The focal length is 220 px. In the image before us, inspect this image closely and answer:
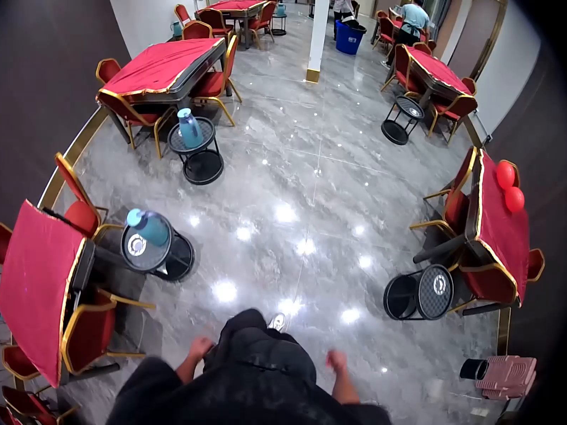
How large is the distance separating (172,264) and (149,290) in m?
0.28

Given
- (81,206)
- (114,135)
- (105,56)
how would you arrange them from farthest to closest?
(114,135)
(105,56)
(81,206)

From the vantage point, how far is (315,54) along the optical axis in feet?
6.35

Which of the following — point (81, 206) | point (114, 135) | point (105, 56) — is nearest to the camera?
point (81, 206)

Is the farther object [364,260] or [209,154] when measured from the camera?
[209,154]

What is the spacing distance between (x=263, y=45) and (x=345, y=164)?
7.993ft

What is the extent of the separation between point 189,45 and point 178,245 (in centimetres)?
167.5

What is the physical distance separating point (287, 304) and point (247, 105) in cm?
190.1

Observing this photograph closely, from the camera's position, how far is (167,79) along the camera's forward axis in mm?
1162

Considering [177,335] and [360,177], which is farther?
[360,177]

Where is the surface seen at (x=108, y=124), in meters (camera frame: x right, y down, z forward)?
(-2.052, -1.065, 1.820)

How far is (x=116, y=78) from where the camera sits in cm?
121.1

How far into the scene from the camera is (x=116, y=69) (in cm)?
127.8

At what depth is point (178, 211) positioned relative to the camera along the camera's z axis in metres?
1.55

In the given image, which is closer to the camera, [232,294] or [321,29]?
[232,294]

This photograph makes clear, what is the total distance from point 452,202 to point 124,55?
11.778 ft

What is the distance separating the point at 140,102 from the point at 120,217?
987mm

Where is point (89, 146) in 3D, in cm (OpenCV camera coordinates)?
(-216.9, -75.7, 165.2)

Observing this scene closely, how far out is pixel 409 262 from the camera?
60.75 inches

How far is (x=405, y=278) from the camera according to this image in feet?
4.96

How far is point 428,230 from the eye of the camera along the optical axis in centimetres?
163.6

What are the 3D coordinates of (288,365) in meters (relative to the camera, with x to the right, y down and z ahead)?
(0.025, 0.352, 0.413)

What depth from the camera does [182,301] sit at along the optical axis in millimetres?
1268
